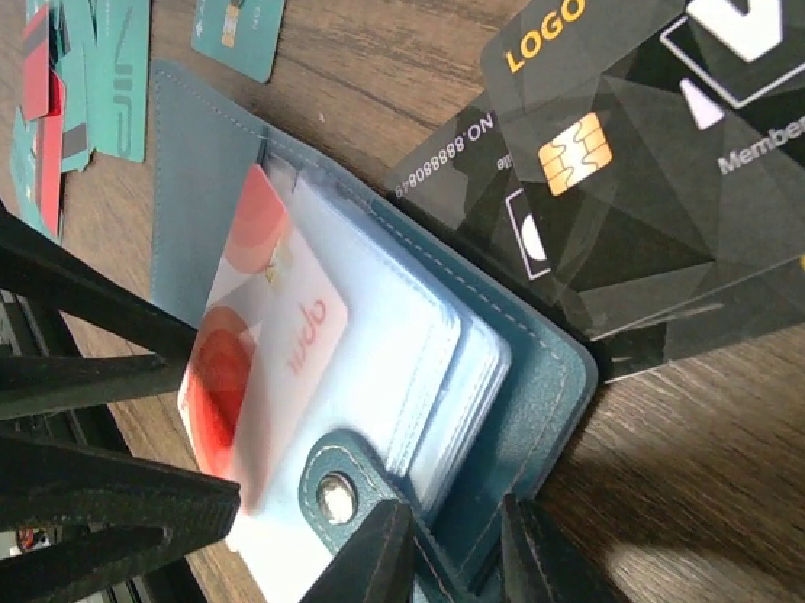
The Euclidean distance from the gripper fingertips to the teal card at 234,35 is 0.149 metres.
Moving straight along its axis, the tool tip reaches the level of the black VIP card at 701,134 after 0.005 metres.
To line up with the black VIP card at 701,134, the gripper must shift right.
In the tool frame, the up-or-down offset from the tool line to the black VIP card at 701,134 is 0.064 metres up.
